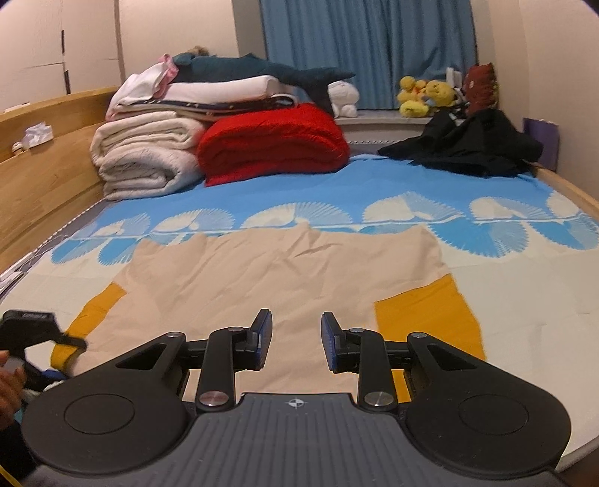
Depth check: which is nearer the camera, the spot at x=329, y=211 or the spot at x=140, y=284?
The spot at x=140, y=284.
From the camera, how far is the spot at x=331, y=213?
27.0 inches.
What's the 3D distance the spot at x=331, y=213 to the spot at x=351, y=211?
2.0 inches.
Can you tell me which is farther away, the spot at x=351, y=211 or the spot at x=465, y=333?
The spot at x=351, y=211.
What's the length of the vector from the spot at x=329, y=211 to the spot at x=465, y=333?
19.2 inches.
